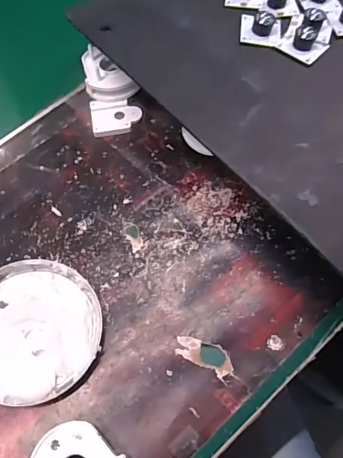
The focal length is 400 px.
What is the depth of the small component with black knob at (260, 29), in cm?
41.2
